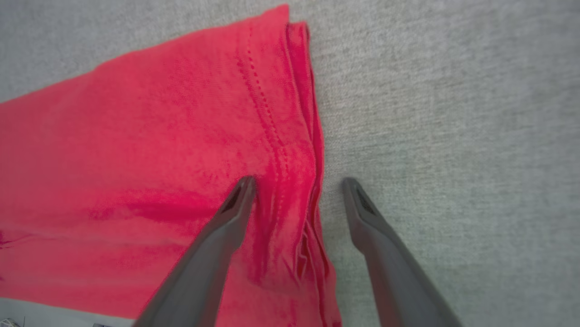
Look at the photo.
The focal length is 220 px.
What is the distance between the camera and the surface at column 465, row 270? (Unit: centimetres) Round it.
Answer:
About 9 cm.
I'd like the distance from the camera to the surface at column 60, row 227. (Unit: centimetres) Round it.
Answer:
About 14 cm.
What's the depth to the surface at column 72, row 257? (Unit: centimetres) Round it.
Answer:
About 15 cm.
How far does the camera sit from the surface at column 346, row 206? (Unit: centimetres) Round it.
Answer:
About 9 cm.
depth of the surface at column 538, row 211
(Unit: centimetres) Round it.
Answer:
About 8 cm.
Distance between the surface at column 305, row 240 and the surface at column 60, row 227 please
(Unit: centimetres) Round it.
Answer:
About 17 cm.
